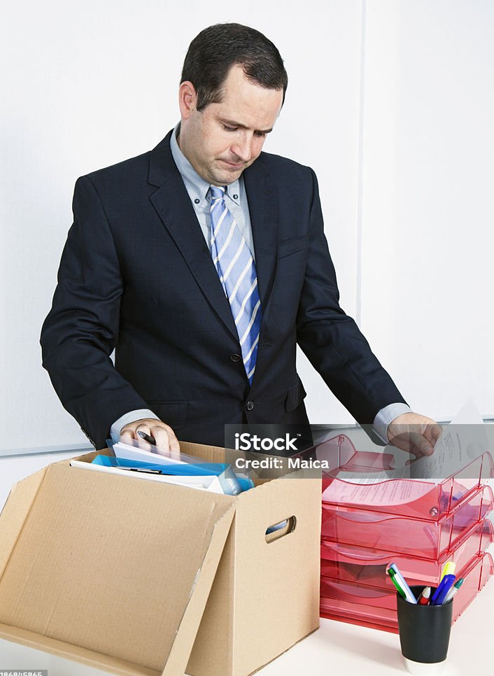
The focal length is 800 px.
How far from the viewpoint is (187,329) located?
179cm

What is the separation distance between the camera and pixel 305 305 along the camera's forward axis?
1968 mm

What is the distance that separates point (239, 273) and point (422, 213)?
1.24 metres

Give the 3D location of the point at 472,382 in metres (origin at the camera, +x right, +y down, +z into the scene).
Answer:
(0.84, 0.17, 2.98)

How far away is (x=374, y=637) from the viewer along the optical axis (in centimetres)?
112

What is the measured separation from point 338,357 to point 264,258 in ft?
0.96

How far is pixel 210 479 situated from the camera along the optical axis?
105 cm

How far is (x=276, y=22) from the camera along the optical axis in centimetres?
260

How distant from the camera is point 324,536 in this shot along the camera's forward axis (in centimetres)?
121

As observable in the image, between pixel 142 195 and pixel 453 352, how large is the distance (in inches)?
61.5

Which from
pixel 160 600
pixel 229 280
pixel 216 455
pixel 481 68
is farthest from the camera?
pixel 481 68

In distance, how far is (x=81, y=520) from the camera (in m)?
1.05

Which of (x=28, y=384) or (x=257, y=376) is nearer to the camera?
(x=257, y=376)

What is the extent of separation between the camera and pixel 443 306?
2917mm

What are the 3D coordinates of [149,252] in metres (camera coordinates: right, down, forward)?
(-0.22, -0.19, 1.78)

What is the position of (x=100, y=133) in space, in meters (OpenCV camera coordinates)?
(-0.44, -0.61, 2.40)

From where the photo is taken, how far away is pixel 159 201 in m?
1.80

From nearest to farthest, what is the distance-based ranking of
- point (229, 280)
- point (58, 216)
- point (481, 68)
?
point (229, 280), point (58, 216), point (481, 68)

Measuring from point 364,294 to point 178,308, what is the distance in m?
1.18

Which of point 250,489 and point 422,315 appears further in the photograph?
point 422,315

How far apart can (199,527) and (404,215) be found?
2063mm

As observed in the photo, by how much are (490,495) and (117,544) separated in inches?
26.7

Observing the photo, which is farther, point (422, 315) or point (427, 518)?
point (422, 315)
